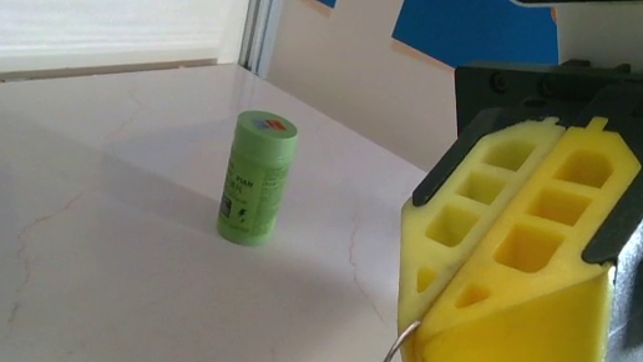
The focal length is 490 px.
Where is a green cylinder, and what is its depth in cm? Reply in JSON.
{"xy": [263, 146], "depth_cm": 38.1}
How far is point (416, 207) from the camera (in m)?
0.116
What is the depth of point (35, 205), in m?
0.388
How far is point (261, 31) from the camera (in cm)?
82.5
